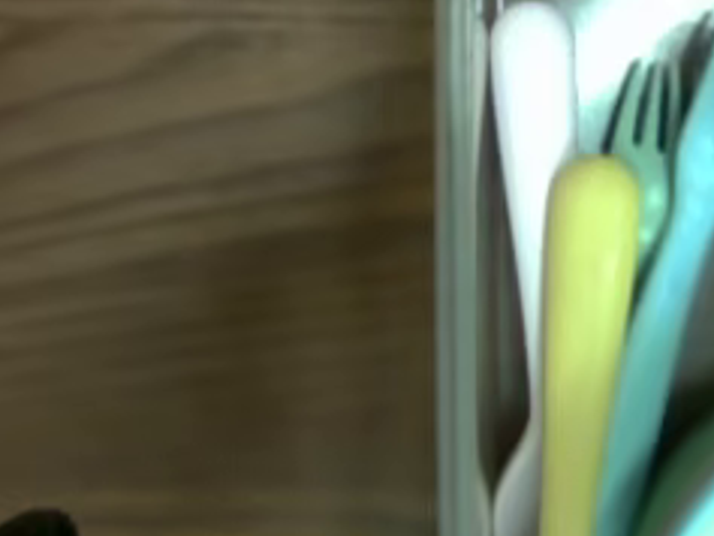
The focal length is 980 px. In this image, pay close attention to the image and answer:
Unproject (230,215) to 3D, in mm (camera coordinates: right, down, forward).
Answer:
(-31, -14, 266)

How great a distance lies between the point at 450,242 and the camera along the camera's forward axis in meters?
0.26

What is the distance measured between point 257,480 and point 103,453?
1.56 inches

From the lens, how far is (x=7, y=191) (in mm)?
271

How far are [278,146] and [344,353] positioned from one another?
0.06m

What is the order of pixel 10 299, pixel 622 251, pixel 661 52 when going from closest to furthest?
pixel 622 251
pixel 661 52
pixel 10 299

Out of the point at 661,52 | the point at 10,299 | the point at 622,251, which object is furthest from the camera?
the point at 10,299

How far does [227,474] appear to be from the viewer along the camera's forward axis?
0.895 feet

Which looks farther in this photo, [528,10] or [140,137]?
[140,137]

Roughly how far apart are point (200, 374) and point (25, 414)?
0.04 metres

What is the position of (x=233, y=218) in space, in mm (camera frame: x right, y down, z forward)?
(-30, -13, 267)

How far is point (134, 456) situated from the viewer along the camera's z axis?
0.28 metres

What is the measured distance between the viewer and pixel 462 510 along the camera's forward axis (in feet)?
0.88

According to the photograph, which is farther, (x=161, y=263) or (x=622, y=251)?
(x=161, y=263)

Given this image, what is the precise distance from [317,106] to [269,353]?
6.6 centimetres

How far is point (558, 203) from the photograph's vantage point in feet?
0.76

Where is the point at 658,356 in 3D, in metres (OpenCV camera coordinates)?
(0.073, 0.022, 0.231)

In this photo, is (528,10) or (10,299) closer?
(528,10)

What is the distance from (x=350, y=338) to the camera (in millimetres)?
266

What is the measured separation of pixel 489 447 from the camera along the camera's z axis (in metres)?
0.27

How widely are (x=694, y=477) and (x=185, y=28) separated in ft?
0.55

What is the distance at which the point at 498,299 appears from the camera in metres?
0.26

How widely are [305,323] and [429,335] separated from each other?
1.28 inches
